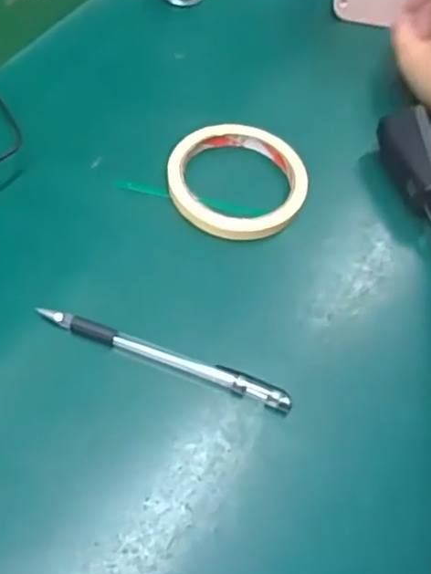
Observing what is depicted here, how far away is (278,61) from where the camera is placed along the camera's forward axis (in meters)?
0.546

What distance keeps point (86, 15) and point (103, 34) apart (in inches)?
0.79

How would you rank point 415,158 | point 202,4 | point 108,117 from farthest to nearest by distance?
1. point 202,4
2. point 108,117
3. point 415,158

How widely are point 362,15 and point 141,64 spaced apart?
7.22 inches

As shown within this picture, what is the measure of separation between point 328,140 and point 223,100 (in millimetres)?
92

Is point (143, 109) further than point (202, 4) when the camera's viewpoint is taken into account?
No

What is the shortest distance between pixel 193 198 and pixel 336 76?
0.188 metres

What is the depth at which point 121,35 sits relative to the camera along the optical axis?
53.3 cm

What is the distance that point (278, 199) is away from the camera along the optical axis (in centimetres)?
45.0

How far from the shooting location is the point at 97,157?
46.4 centimetres

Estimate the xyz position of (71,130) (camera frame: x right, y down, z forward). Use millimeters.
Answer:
(-109, -116, 482)

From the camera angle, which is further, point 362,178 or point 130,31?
point 130,31

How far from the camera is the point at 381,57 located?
53.4 cm

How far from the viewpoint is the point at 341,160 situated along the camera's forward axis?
1.628 feet

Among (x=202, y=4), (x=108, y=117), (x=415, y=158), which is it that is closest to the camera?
(x=415, y=158)

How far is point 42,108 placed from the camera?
0.478 m

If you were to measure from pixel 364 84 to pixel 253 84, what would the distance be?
87 mm

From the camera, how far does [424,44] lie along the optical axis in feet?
1.588

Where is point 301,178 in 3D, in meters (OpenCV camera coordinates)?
(0.058, -0.073, 0.450)

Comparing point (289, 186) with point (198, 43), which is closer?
point (289, 186)

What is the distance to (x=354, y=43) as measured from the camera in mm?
545

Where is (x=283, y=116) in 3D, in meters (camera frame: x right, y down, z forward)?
(0.052, -0.134, 0.526)

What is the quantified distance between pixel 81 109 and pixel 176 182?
0.114 metres
